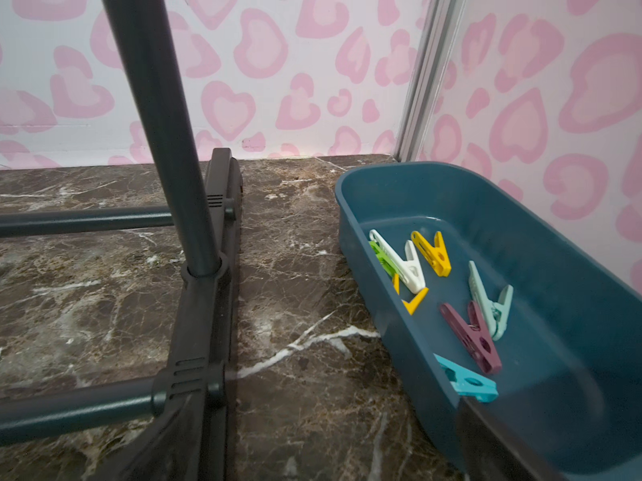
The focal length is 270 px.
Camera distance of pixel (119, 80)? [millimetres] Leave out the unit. 345
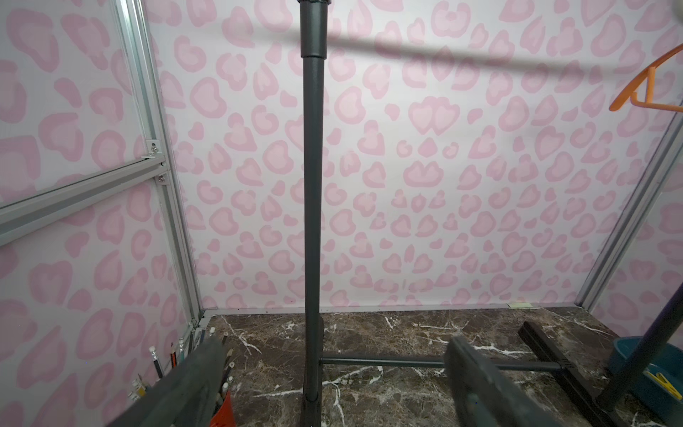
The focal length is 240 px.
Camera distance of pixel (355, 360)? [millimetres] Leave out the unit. 529
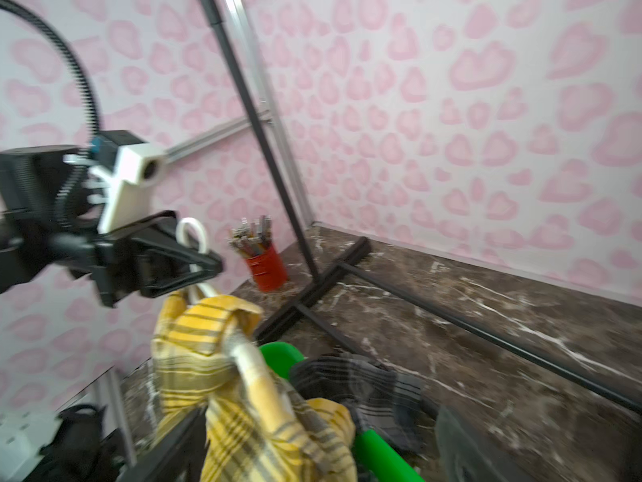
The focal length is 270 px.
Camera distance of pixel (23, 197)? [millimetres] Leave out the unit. 261
